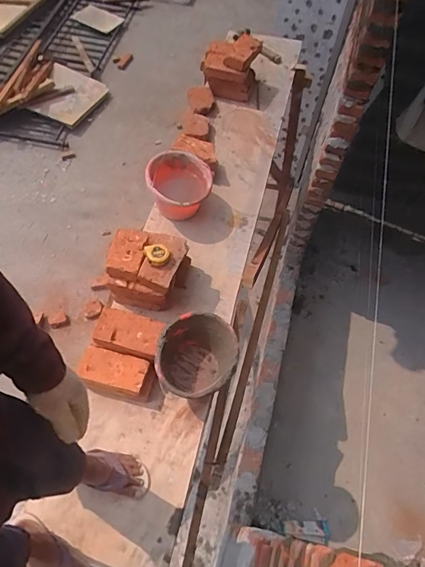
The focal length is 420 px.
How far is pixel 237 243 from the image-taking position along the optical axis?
1581mm

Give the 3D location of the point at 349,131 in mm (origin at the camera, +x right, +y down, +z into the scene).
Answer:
(633, -703, 1933)

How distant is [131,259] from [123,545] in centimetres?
76.7

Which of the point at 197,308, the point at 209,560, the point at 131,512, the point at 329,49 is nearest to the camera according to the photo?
the point at 131,512

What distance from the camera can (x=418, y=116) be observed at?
2.024 meters

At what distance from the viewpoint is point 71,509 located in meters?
1.111

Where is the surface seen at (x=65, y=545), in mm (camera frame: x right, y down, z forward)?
(-370, 658, 1061)

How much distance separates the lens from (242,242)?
159.4 centimetres

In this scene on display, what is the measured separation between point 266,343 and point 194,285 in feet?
3.610

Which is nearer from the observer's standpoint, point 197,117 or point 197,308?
point 197,308

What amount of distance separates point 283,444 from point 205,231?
1.481m

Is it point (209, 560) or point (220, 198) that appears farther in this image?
point (209, 560)

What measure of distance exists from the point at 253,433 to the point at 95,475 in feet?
3.885

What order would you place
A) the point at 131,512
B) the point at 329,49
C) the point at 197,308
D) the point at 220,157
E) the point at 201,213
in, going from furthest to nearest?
the point at 329,49, the point at 220,157, the point at 201,213, the point at 197,308, the point at 131,512

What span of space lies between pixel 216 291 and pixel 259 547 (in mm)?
797

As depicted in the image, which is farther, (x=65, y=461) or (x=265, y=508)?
(x=265, y=508)

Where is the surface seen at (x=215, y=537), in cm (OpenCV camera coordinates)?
(1.6, 125.7, 209.4)

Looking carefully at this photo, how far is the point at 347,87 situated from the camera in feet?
5.472

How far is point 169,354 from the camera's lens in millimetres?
1325

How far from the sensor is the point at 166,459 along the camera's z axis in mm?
1200

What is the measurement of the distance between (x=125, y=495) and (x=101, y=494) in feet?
0.208

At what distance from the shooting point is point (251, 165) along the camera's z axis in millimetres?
1764

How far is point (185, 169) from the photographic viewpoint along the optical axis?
62.44 inches
